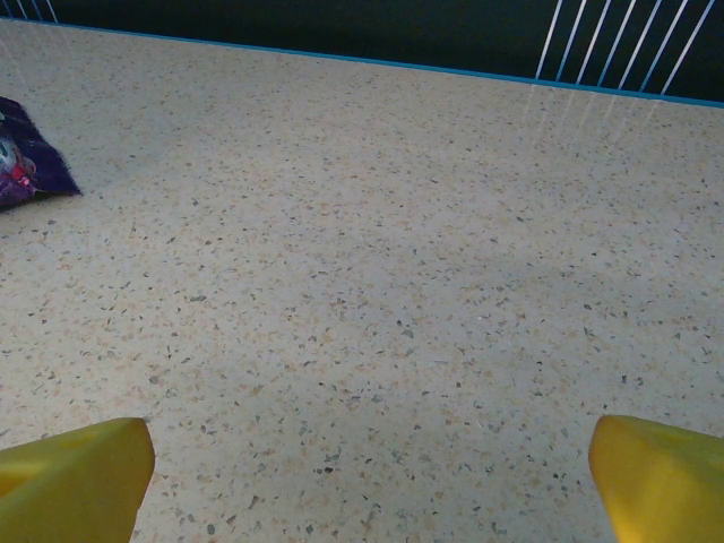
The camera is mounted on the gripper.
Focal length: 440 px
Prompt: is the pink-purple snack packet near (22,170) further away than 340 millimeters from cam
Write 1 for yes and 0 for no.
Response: 0

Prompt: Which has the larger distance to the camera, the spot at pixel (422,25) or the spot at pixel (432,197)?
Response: spot at pixel (422,25)

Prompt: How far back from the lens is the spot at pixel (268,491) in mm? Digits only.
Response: 156

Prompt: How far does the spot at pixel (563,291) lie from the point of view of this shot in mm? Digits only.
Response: 223

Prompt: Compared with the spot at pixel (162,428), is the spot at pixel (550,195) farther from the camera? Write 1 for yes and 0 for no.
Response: 1

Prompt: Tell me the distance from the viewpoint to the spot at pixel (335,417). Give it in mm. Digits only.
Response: 175

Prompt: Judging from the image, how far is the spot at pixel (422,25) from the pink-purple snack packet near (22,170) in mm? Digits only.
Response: 335

